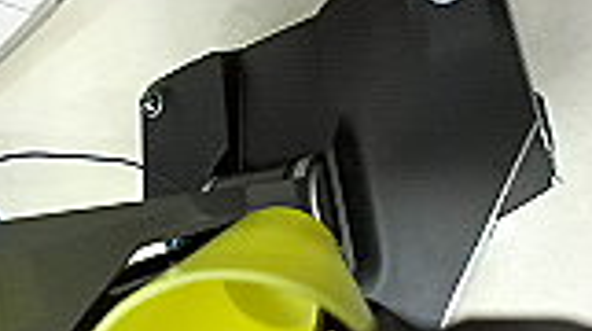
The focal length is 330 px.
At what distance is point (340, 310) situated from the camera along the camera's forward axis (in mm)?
95

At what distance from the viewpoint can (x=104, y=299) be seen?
0.657 feet

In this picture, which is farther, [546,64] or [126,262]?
[546,64]

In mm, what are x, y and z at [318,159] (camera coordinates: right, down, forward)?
(27, -7, 413)

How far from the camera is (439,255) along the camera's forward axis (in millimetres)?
388

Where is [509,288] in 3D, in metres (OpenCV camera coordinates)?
(0.402, 0.233, 0.626)

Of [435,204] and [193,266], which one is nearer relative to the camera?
[193,266]

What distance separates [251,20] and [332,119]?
1.868 feet

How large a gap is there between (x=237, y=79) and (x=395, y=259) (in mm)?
414

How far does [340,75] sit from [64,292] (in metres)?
0.39

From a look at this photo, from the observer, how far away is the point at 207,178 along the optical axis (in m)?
0.58

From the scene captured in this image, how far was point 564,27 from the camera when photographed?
22.52 inches

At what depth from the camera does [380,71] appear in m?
0.44

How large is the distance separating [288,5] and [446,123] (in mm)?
600

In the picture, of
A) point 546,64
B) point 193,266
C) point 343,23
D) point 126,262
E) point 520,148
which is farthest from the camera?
point 546,64

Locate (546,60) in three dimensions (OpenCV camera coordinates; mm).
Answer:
(445, -187, 586)

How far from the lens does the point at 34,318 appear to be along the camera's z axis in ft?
0.56

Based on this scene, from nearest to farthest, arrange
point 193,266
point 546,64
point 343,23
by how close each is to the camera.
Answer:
point 193,266, point 343,23, point 546,64

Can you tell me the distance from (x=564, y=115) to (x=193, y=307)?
27.17 inches

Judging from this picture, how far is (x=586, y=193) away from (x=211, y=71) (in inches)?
27.21

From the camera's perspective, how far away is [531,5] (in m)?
0.59

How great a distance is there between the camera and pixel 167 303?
0.13m

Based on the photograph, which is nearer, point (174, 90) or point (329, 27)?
point (329, 27)
